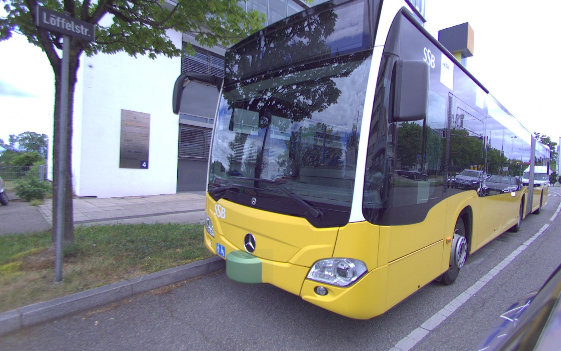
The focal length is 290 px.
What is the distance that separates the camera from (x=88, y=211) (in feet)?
23.5

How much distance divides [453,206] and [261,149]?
109 inches

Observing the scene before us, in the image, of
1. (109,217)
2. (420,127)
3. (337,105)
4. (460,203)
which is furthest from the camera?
(109,217)

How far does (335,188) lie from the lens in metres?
2.50

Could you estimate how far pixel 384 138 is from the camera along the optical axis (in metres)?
2.20

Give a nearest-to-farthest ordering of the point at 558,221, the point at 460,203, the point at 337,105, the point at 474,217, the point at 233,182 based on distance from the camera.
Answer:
the point at 233,182, the point at 460,203, the point at 474,217, the point at 337,105, the point at 558,221

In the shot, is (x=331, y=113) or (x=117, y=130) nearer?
(x=331, y=113)

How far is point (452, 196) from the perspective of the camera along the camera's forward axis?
11.5 feet

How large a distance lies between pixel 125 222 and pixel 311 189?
4.67m

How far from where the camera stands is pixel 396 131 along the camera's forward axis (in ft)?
8.25

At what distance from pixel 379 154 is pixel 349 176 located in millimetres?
289

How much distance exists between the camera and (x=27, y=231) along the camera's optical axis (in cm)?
453

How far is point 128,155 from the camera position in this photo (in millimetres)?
10414

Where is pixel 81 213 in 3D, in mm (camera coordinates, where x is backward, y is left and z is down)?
(-7021, 4722, 951)

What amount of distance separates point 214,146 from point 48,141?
2085cm

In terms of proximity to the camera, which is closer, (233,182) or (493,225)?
(233,182)

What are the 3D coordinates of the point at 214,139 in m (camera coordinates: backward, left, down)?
(-3.90, 0.84, -0.42)

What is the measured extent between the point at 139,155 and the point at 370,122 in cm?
1017

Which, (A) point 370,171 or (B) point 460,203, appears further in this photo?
(B) point 460,203

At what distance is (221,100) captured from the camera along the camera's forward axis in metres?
3.94

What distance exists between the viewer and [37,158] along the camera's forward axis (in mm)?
24686

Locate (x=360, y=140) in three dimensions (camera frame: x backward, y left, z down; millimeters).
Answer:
(-2260, -650, -235)

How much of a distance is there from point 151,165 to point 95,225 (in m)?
6.01
